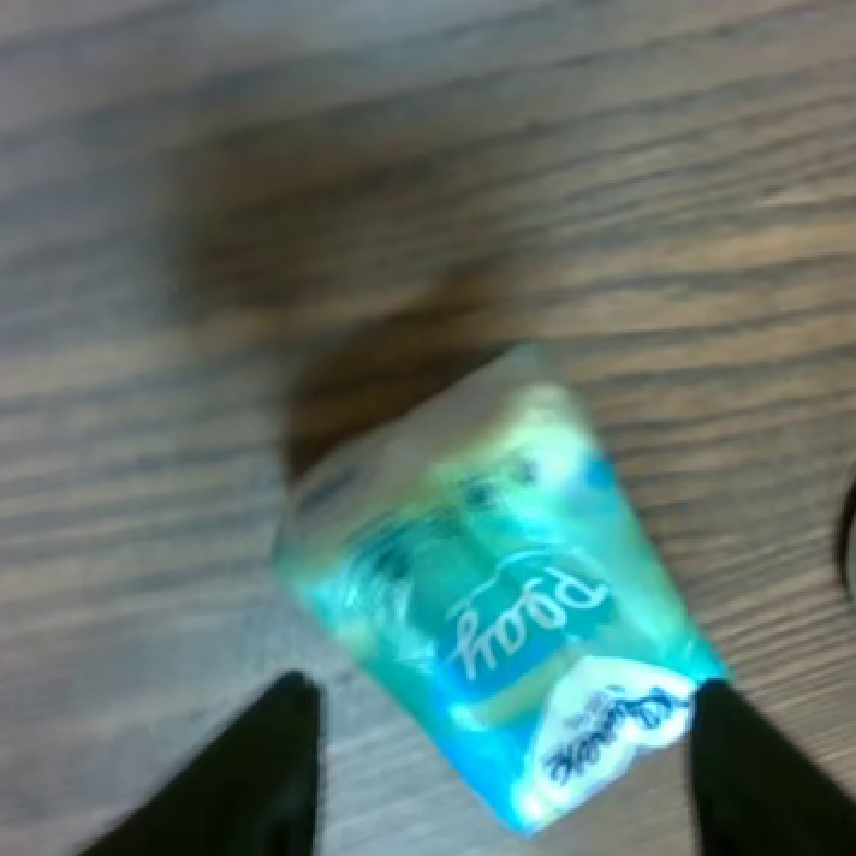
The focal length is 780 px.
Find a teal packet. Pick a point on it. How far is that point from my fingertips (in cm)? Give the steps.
Where the fingertips would meet: pixel (525, 715), depth ≈ 9.5 cm
Teal packet: pixel (467, 554), depth ≈ 11.2 cm
Ahead = object depth - fingertip depth = 11.2 - 9.5 = 1.7 cm
Right of the fingertips ≈ -0.8 cm
Down from the fingertips ≈ -1.7 cm
Distance = sqrt(ahead^2 + right^2 + down^2) = sqrt(1.7^2 + (-0.8)^2 + (-1.7)^2) = 2.5 cm
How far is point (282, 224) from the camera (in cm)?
12.0
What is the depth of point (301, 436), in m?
0.13
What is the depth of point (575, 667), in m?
0.12
